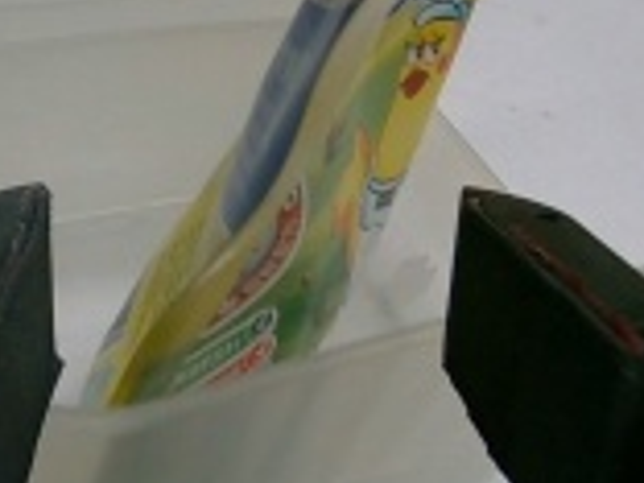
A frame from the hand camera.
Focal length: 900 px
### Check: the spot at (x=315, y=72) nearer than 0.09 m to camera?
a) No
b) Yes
a

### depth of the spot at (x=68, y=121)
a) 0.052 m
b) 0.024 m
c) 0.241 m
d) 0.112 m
c

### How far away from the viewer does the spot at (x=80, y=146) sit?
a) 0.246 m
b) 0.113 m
a

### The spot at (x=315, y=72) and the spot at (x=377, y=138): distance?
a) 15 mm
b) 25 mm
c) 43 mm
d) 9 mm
c

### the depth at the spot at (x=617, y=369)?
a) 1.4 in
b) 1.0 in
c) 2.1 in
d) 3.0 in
d

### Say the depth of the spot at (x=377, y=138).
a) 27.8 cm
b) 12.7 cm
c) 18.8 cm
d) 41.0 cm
c

